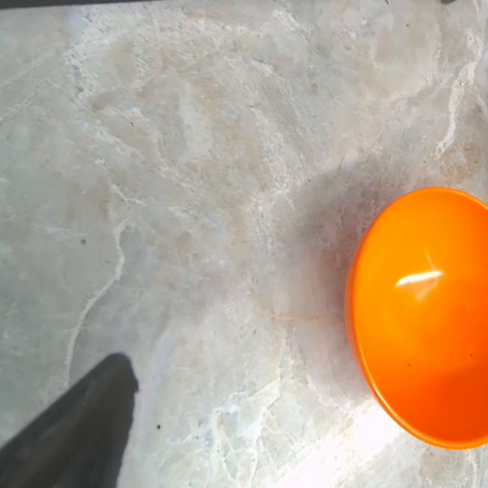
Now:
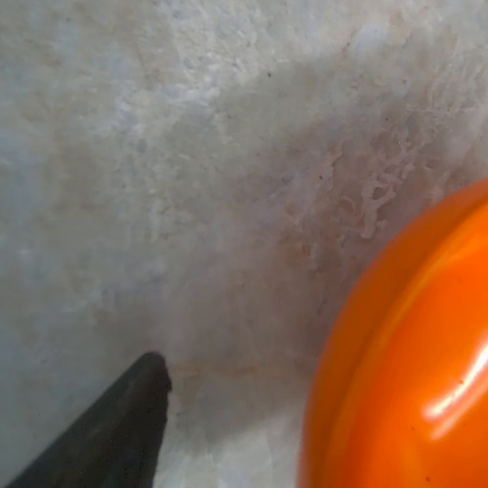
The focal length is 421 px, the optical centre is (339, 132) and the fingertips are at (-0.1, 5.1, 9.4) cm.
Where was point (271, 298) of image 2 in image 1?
[321, 282]
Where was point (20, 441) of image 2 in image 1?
[223, 347]
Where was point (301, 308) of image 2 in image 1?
[335, 286]
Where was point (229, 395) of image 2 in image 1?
[307, 329]
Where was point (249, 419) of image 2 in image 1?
[317, 343]
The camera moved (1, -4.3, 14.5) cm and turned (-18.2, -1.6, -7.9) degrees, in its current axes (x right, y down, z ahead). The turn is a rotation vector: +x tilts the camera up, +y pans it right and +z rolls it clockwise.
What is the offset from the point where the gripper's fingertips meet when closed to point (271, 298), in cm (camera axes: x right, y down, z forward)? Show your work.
In image 1: (321, 282)
Lens distortion: small
Without the rotation = (321, 282) rotated by (18.2, 1.6, 7.9) degrees = (323, 140)
Shift in y = 140 - 298 = -158 px
Pixels from centre = 140 - 132 = 8 px
Depth = (focal length × move down - pixels from centre × move ahead) / shift = (421 × (-4.3) - 8 × 14.5) / (-158) = (-1810.3 - 116) / (-158) = -1926.3 / (-158) = 12.2 cm
Right of the camera ≈ -2.0 cm
Down from the camera ≈ 4.5 cm
Offset = (right, down, depth) - fingertips = (-2.0, 4.5, 12.2) - (-0.1, 5.1, 9.4) = (-1.9, -0.6, 2.8) cm
Between the fingers? no
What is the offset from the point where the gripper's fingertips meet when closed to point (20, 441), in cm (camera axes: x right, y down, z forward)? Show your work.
In image 1: (223, 347)
Lens distortion: small
Without the rotation = (223, 347) rotated by (18.2, 1.6, 7.9) degrees = (229, 182)
Shift in y = 182 - 441 = -259 px
Pixels from centre = 182 - 132 = 50 px
Depth = (focal length × move down - pixels from centre × move ahead) / shift = (421 × (-4.3) - 50 × 14.5) / (-259) = (-1810.3 - 725) / (-259) = -2535.3 / (-259) = 9.8 cm
Right of the camera ≈ -7.4 cm
Down from the camera ≈ 6.7 cm
Offset = (right, down, depth) - fingertips = (-7.4, 6.7, 9.8) - (-0.1, 5.1, 9.4) = (-7.3, 1.6, 0.4) cm
Between the fingers? no
